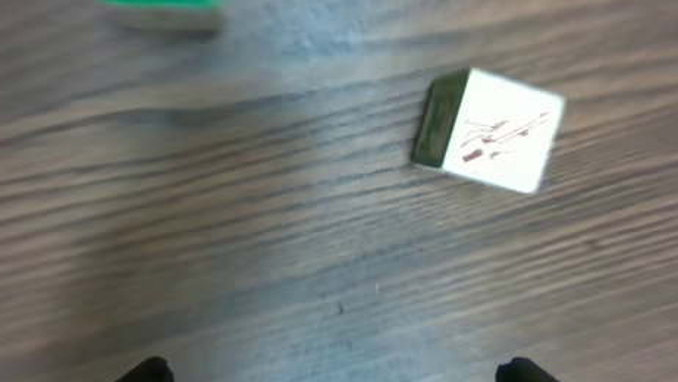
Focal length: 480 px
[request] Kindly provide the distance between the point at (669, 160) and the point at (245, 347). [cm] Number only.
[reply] 17.5
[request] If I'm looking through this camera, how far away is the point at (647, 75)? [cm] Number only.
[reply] 17.8
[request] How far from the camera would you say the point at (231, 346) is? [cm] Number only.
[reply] 16.6
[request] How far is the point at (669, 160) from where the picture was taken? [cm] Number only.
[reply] 18.4
